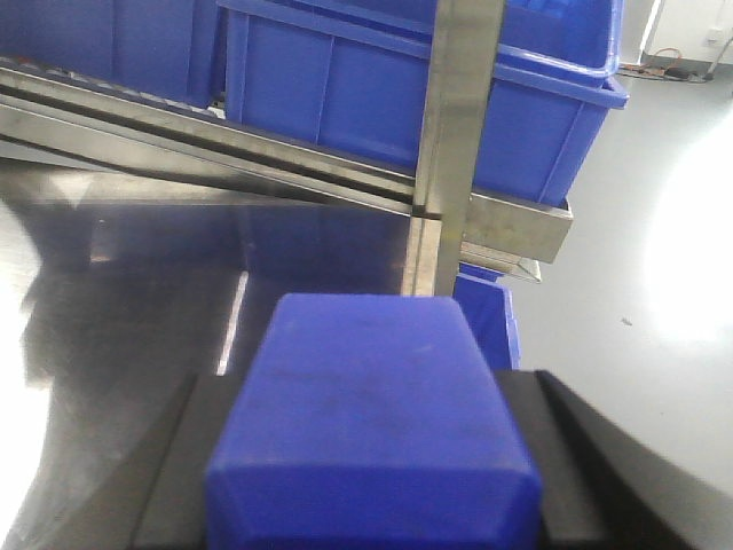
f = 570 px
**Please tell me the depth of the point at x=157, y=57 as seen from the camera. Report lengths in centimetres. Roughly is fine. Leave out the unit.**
74

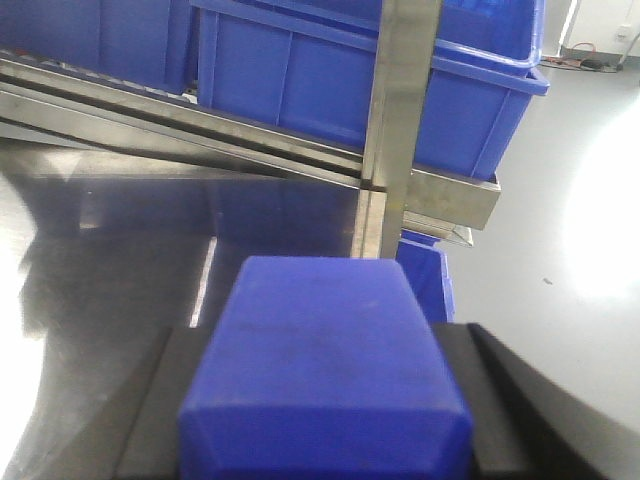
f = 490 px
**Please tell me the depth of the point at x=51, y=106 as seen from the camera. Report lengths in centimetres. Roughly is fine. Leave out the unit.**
68

